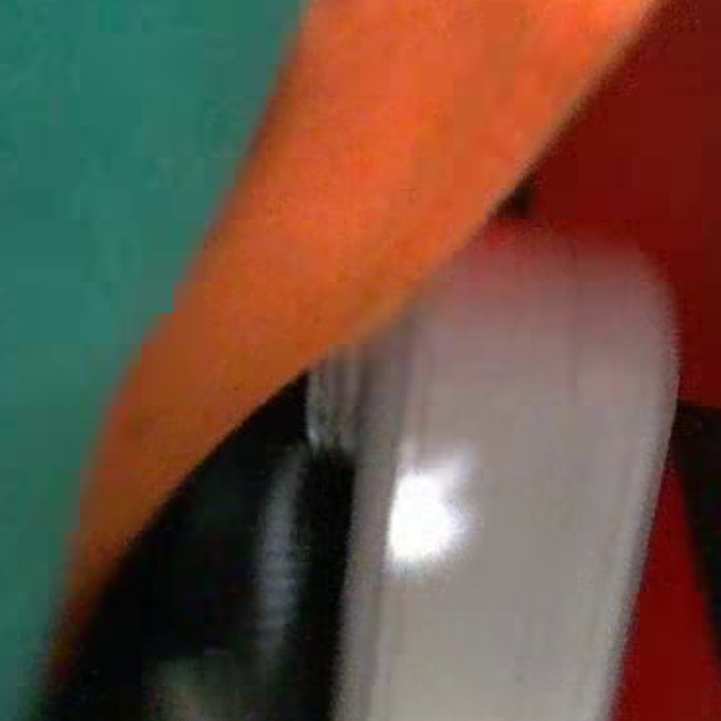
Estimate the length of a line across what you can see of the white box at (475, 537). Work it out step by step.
True size ≈ 2.6 cm
Opposite edges: (352, 537), (648, 537)
Size in the image = 648 − 352 = 296 px
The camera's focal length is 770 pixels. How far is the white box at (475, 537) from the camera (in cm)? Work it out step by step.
Distance = focal length × true size / size in the image = 770 × 2.6 / 296 = 6.8 cm
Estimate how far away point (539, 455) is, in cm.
6.6
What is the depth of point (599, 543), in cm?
6.8
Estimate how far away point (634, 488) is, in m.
0.067
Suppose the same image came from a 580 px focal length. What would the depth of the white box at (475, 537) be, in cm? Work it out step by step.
Distance = focal length × true size / size in the image = 580 × 2.6 / 296 = 5.1 cm
